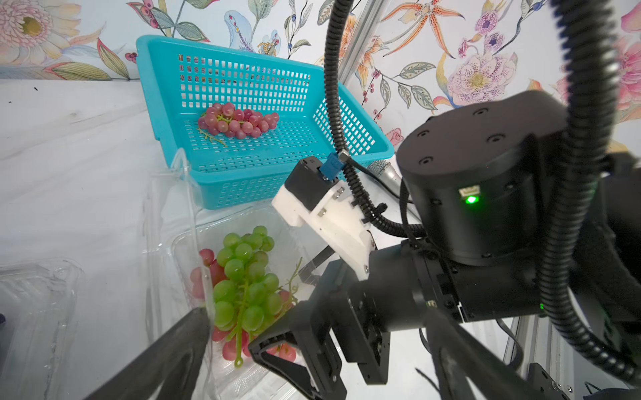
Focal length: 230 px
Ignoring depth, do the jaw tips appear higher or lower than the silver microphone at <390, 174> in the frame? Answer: lower
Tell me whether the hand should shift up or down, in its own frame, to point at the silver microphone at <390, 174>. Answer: down
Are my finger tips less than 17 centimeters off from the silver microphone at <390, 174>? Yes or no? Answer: no
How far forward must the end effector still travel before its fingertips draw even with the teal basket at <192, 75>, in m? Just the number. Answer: 0.34
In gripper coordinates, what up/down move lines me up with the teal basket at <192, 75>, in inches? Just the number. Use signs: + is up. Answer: 3
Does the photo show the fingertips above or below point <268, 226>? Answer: below
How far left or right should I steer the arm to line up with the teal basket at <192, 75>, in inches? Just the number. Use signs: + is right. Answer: -8
